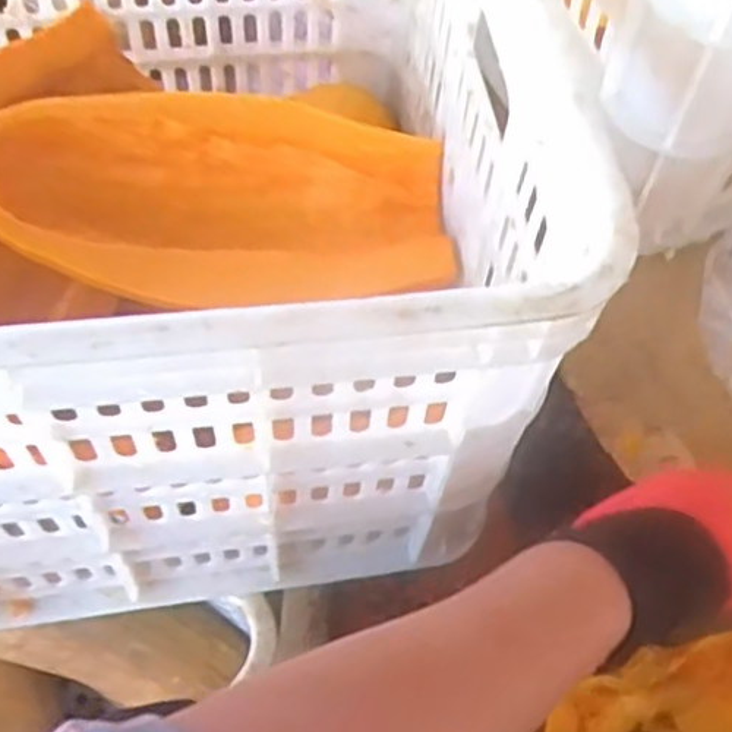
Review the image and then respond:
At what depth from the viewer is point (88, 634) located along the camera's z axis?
2.239ft

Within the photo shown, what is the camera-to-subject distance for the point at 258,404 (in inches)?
14.11

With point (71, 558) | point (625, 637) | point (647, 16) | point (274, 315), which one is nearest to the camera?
point (274, 315)

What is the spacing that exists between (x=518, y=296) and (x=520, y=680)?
0.456ft

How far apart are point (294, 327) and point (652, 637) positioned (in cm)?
19.5

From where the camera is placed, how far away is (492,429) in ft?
1.323

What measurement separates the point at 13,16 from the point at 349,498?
1.179 feet

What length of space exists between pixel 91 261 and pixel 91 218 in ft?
0.195

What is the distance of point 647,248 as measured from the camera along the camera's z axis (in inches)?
21.68

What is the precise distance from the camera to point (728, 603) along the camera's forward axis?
14.49 inches

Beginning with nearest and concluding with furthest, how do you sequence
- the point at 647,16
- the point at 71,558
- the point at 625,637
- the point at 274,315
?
the point at 274,315, the point at 625,637, the point at 647,16, the point at 71,558

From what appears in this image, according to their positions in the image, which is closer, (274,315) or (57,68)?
(274,315)

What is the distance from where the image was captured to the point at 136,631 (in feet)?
2.284

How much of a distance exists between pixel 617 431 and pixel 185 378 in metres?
0.290

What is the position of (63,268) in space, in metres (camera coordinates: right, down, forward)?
(-0.153, -0.049, 0.468)

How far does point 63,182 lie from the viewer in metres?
0.505

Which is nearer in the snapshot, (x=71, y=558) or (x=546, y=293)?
(x=546, y=293)

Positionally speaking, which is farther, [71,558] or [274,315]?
[71,558]

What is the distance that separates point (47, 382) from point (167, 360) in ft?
0.147

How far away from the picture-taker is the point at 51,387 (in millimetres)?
313

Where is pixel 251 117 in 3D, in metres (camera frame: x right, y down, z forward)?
(-0.064, -0.138, 0.516)

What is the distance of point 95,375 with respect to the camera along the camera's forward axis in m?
0.305

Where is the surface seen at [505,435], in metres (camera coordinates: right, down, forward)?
(0.064, 0.032, 0.416)
